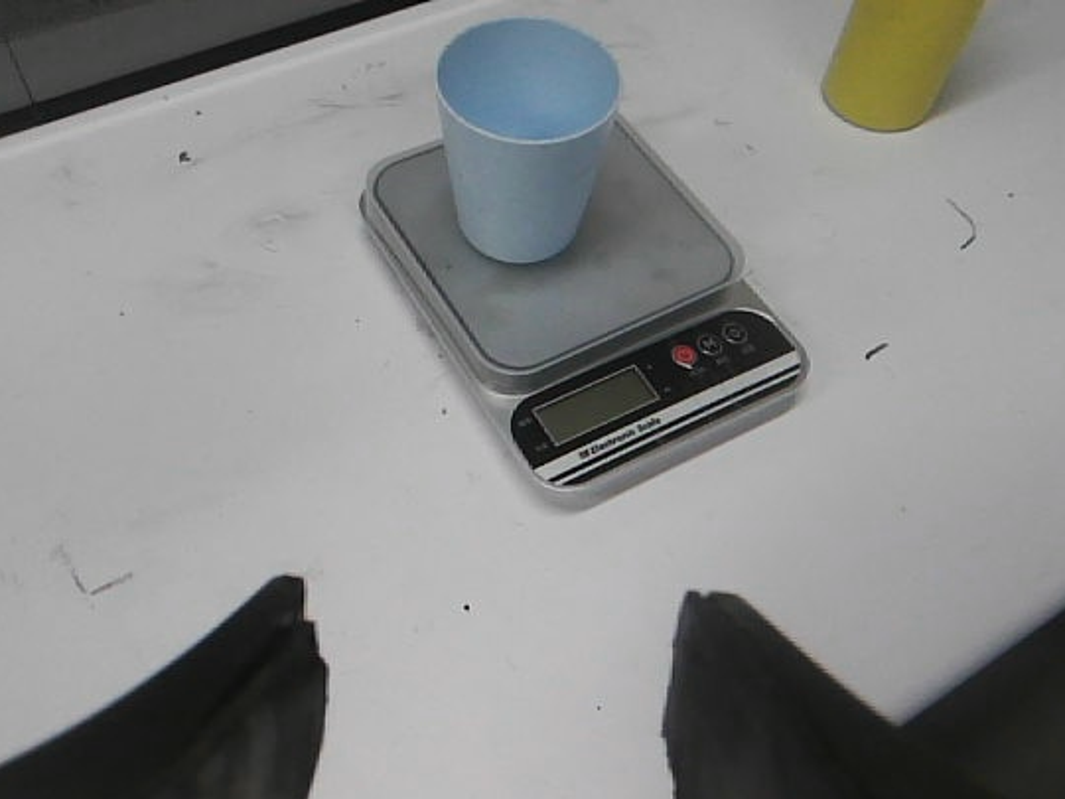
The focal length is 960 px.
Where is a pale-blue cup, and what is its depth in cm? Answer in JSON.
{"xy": [527, 87], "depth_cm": 42.9}
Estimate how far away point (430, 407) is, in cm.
44.7
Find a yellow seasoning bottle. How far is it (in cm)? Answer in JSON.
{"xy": [896, 54], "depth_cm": 52.5}
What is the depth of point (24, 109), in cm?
53.7
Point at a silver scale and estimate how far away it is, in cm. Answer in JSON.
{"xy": [616, 356], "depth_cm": 44.1}
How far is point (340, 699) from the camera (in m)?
0.371
